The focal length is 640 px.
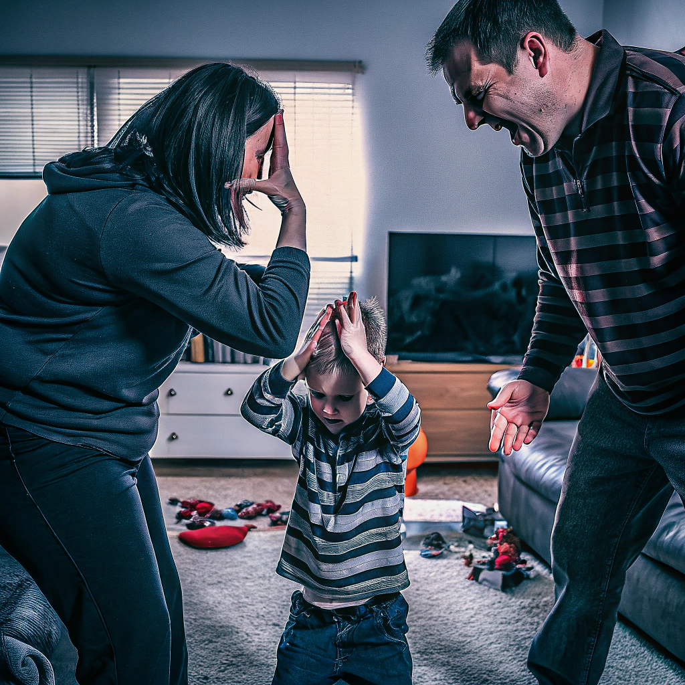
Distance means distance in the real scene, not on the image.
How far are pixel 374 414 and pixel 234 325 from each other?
61 centimetres

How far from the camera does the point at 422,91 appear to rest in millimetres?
3822

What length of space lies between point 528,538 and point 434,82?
8.96ft

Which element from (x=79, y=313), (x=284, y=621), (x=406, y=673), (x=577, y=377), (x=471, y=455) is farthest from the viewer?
(x=471, y=455)

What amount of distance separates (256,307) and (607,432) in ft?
2.31

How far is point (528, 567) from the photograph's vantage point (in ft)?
7.30

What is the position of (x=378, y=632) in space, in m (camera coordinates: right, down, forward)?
(0.08, 0.61, 1.35)

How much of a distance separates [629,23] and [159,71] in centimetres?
271

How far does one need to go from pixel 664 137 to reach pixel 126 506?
37.7 inches

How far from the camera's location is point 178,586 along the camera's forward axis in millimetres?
1264

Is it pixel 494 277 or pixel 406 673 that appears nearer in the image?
pixel 406 673

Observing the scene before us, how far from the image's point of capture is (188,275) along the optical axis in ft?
3.04

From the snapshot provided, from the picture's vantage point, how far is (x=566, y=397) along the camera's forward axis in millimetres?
2520

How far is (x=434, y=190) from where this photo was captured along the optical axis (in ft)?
12.8

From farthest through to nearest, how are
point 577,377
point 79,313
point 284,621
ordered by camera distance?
point 577,377 → point 284,621 → point 79,313

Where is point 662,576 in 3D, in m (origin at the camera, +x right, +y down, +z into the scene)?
(0.82, 0.60, 1.66)

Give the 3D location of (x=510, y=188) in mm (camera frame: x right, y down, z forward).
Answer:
(1028, -938, 3928)

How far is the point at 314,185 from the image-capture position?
3.81 metres

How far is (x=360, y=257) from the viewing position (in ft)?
12.9

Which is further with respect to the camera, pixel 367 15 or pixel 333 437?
pixel 367 15

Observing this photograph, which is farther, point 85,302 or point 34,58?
point 34,58

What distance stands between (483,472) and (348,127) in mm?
2149

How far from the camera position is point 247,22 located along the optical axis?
12.4 ft
